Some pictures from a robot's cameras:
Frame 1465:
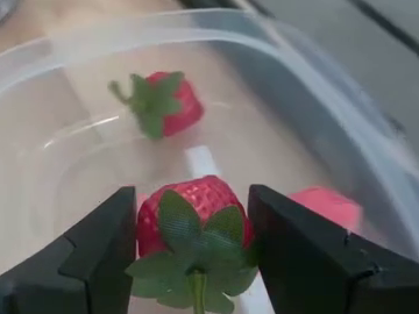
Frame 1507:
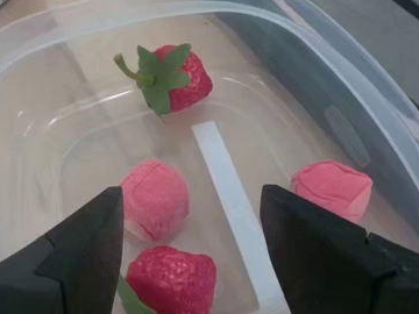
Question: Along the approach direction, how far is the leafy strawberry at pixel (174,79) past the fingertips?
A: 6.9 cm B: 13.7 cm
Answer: A

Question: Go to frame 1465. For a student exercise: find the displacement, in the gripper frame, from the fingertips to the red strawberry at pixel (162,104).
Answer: left 0.8 cm; up 0.9 cm; forward 6.9 cm

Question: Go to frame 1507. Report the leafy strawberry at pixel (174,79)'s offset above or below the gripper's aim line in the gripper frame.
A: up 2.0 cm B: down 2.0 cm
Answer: A

